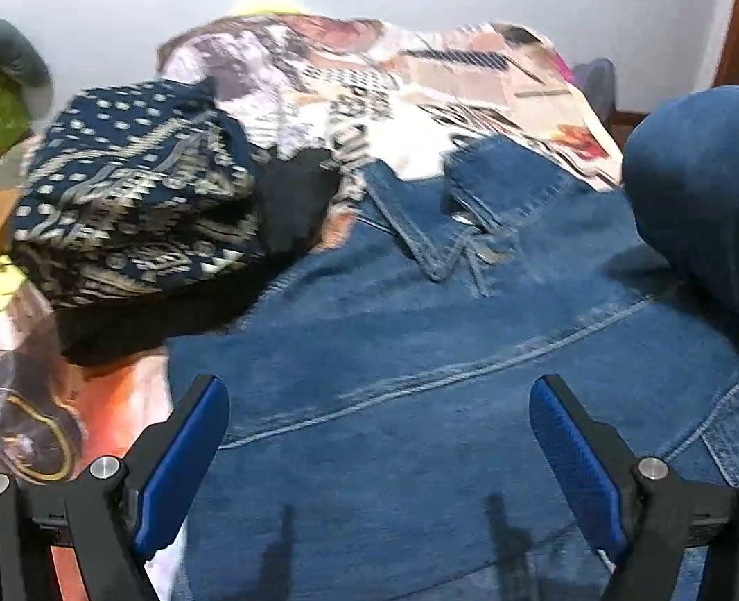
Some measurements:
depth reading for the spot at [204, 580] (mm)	165
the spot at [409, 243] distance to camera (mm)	293
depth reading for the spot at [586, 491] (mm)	74
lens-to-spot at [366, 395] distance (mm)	228
